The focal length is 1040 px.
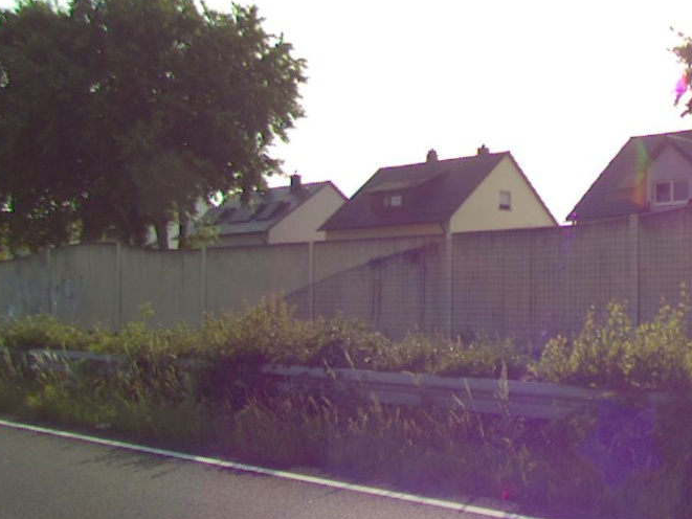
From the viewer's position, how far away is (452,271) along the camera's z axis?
89.0ft

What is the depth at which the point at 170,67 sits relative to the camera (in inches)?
1820

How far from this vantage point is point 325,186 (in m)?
74.2

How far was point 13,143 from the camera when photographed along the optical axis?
48.5 m

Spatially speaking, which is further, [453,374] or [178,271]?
[178,271]

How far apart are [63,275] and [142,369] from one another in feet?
106

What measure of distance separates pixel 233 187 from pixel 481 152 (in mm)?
19188

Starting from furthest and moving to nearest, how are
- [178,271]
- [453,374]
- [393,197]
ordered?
[393,197]
[178,271]
[453,374]

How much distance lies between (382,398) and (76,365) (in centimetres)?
621

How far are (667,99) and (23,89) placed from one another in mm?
31941

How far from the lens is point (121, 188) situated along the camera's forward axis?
45.6 metres

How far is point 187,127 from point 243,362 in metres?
40.1

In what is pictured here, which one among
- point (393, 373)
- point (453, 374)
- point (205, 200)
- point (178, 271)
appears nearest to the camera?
point (453, 374)

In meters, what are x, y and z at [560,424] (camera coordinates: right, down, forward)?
(1.77, 1.32, 8.44)

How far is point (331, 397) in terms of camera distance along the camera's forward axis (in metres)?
10.6

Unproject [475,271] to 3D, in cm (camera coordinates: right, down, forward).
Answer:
(332, 29, 2645)

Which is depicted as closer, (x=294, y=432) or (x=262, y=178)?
(x=294, y=432)

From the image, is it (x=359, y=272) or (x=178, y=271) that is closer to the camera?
(x=359, y=272)

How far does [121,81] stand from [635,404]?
4103 cm

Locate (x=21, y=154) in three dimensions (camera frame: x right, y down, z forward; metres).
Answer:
(-14.05, -4.51, 50.07)

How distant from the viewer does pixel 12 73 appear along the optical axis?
48.0 m

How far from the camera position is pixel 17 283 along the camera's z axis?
48.5 m

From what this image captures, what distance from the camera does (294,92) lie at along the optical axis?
49740mm
